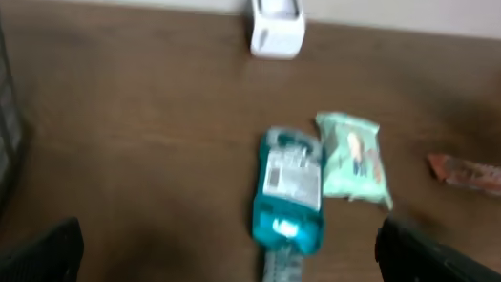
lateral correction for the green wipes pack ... Right
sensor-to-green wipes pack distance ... 341 mm
